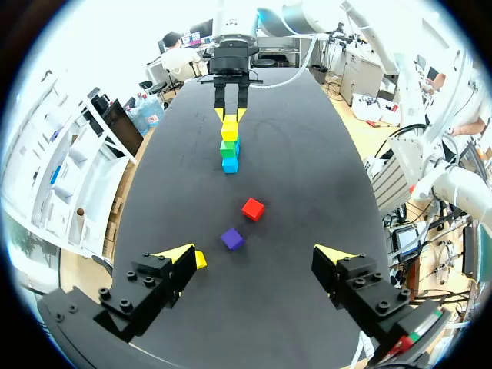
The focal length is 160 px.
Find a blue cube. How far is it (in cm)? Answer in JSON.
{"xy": [229, 163], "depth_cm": 35.9}
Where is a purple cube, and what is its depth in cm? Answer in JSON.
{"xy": [231, 237], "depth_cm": 28.0}
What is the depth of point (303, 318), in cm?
21.6
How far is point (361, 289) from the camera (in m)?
0.05
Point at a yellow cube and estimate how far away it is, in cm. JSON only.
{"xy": [229, 132], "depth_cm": 33.1}
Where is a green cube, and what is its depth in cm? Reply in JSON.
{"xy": [227, 147], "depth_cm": 34.2}
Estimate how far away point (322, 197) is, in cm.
33.2
